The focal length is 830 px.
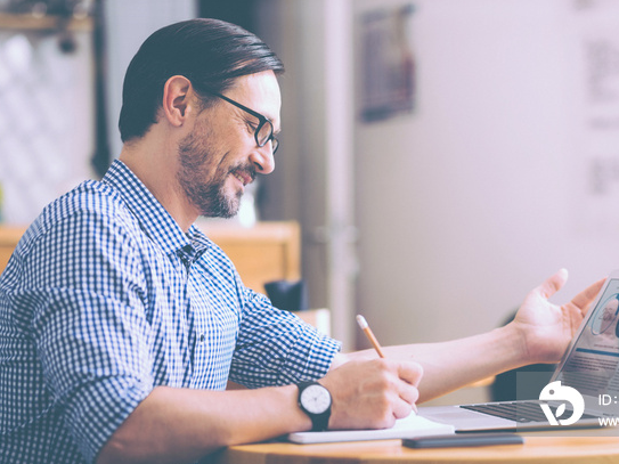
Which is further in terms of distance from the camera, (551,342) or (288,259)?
(288,259)

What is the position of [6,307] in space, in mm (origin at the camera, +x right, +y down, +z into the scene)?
(-428, 106, 1184)

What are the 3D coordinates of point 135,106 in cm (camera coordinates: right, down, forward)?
(-29, -21, 141)

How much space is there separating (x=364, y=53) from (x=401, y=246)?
3.48 ft

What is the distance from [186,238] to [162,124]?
0.20 metres

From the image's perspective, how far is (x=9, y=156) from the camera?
13.5 feet

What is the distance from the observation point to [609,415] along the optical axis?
1.23 meters

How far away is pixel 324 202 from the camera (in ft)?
12.8

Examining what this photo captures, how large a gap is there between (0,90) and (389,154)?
76.4 inches

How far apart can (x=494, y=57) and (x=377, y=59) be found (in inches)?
32.8

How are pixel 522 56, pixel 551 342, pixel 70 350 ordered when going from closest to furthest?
pixel 70 350
pixel 551 342
pixel 522 56

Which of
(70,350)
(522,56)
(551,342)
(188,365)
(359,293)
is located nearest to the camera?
(70,350)

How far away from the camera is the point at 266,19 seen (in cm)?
471

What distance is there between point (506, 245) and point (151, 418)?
8.44 feet

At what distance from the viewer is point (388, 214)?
4.15 metres

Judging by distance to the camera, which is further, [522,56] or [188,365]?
[522,56]

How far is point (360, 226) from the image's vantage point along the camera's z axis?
4.34 meters

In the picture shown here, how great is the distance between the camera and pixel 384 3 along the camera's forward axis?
13.6 ft

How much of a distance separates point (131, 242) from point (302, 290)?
3.36 ft

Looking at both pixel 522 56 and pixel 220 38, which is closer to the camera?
pixel 220 38

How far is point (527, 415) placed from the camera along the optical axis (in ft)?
4.10

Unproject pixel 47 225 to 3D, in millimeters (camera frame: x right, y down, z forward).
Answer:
(-366, -9, 1170)

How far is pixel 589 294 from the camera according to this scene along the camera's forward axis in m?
1.51
